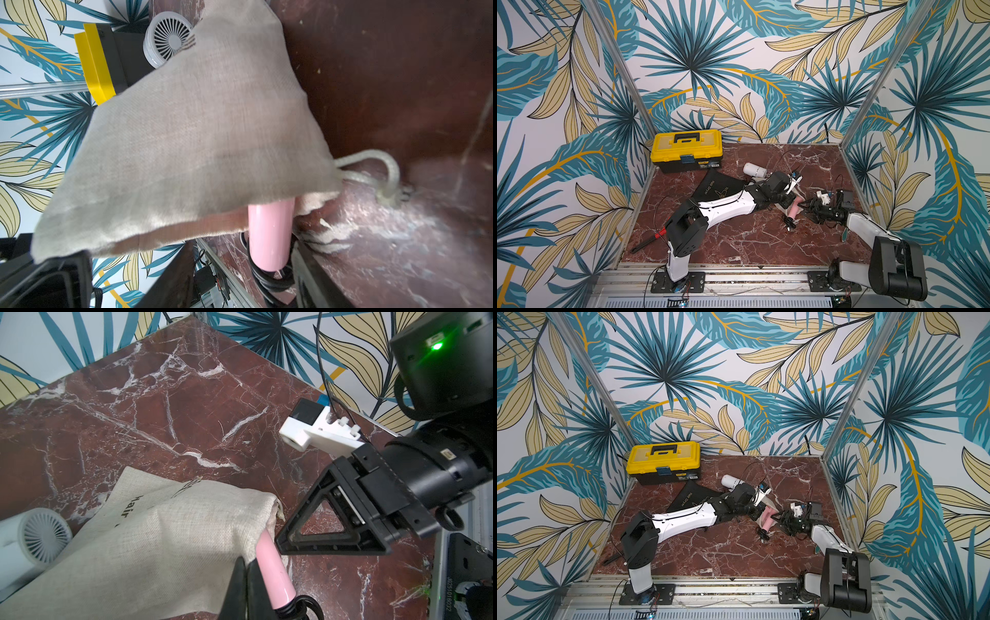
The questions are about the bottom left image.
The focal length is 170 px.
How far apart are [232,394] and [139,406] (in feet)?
0.603

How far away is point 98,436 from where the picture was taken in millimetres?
292

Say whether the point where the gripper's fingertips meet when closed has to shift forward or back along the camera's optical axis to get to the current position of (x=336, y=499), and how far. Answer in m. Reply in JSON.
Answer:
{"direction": "forward", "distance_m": 0.039}

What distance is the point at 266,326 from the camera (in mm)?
455

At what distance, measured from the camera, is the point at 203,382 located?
0.378 meters

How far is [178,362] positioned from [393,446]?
0.426m

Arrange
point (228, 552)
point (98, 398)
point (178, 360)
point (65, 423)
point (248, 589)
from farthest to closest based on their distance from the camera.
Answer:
point (178, 360)
point (98, 398)
point (65, 423)
point (228, 552)
point (248, 589)

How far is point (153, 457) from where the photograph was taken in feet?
0.941

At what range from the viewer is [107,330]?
15.11 inches

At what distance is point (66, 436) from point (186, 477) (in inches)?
8.30

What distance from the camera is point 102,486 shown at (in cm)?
25.7

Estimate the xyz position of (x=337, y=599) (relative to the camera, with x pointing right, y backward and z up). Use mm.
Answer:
(122, -231, -169)

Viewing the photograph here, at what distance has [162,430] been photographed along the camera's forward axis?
1.022 feet

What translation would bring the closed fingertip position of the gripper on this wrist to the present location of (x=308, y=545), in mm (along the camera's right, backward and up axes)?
(52, -49, -12)

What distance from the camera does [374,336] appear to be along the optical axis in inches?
13.53

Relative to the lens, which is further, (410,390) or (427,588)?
(427,588)

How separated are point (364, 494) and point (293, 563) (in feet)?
0.546

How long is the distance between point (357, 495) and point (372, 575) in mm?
210

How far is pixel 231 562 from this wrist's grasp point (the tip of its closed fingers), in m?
0.009

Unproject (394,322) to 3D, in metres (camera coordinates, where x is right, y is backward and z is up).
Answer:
(0.273, -0.315, 0.244)

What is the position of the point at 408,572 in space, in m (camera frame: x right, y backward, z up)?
(0.242, -0.257, -0.150)

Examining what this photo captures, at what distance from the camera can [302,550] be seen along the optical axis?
0.145m

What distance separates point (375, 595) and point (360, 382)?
0.406 meters

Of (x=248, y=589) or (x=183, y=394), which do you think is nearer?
(x=248, y=589)

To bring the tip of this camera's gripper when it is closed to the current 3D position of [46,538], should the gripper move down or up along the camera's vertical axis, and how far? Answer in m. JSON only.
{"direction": "down", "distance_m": 0.025}

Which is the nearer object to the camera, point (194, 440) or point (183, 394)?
point (194, 440)

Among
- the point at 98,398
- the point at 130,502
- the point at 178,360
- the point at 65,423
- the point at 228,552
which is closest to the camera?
the point at 228,552
